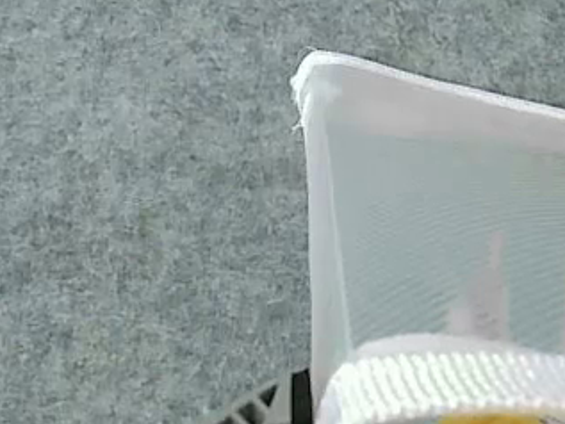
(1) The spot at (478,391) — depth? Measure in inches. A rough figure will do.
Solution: Looks like 4 inches.
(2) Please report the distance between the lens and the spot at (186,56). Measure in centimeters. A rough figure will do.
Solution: About 30 centimeters from the camera.
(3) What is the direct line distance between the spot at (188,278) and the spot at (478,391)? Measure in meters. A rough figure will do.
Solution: Looks like 0.19 meters.
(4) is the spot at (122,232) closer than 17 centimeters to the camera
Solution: nope
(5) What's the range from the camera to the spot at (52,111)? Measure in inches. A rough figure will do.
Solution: Its depth is about 12 inches.
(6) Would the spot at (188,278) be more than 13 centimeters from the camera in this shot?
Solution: yep
